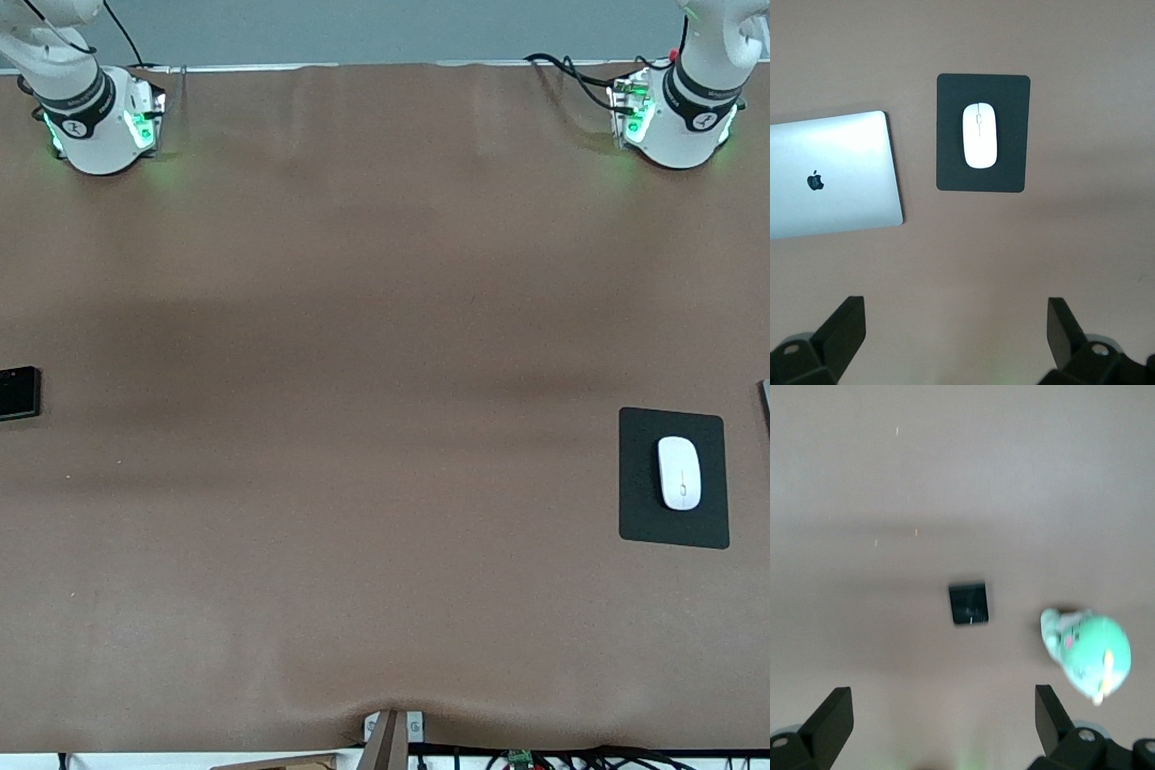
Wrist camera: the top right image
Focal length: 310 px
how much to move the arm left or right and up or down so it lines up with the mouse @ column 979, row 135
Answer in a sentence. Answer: The offset is 0.7 in right and 5.3 in up.
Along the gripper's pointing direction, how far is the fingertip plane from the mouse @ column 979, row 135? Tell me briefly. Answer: Around 15.2 in to go.
